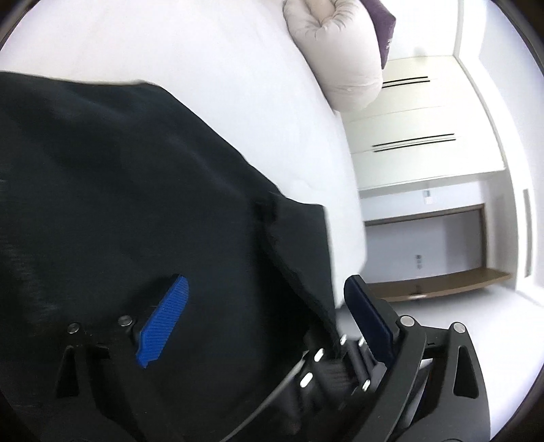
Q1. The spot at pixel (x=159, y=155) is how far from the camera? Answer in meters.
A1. Estimated at 0.154 m.

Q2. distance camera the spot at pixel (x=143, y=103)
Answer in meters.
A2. It's 0.143 m away.

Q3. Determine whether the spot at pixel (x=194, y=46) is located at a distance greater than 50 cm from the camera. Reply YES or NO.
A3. NO

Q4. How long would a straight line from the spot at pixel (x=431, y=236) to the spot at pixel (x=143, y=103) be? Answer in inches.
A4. 128.5 in

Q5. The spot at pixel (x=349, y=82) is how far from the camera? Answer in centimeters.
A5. Looks like 76.7 cm.

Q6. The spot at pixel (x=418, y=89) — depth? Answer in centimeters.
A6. Somewhere near 182.6 cm.

